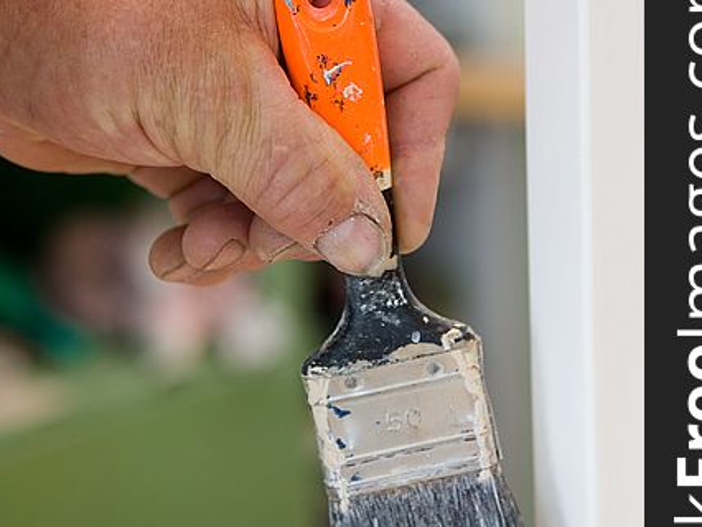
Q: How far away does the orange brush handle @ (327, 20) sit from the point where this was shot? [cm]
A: 59.7 centimetres
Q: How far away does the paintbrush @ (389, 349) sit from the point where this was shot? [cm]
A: 60.5 centimetres
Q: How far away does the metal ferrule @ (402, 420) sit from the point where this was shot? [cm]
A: 60.2 centimetres
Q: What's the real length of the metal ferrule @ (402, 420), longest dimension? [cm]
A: 4.9 centimetres
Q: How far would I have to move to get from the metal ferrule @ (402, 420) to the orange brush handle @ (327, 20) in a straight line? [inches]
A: 4.6 inches
